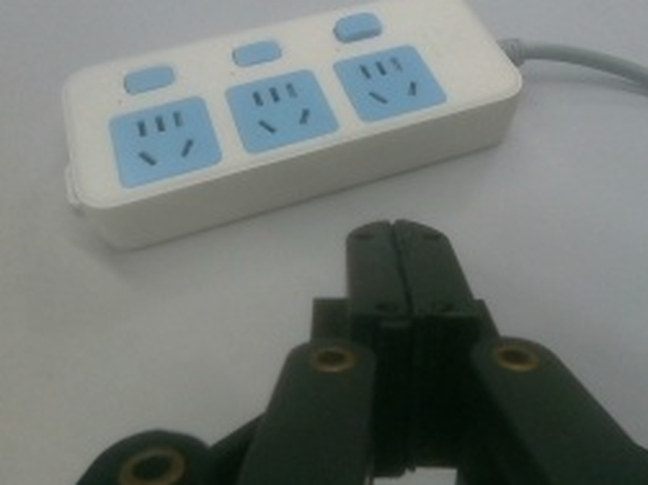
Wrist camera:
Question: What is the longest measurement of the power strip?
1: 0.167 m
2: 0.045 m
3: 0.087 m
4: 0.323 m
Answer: 1

